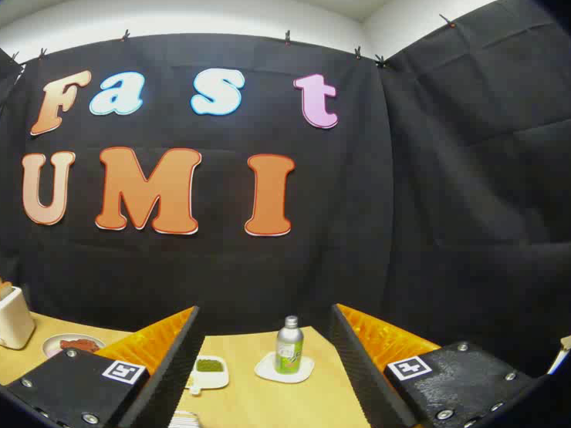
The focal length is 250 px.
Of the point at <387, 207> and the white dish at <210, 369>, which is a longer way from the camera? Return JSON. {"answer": "point at <387, 207>"}
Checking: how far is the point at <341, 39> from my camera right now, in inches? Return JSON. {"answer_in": 42.4}
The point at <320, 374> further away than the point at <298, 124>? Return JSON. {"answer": false}
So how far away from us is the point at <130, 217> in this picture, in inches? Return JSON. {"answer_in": 26.7}
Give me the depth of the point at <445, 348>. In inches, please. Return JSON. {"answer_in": 2.8}
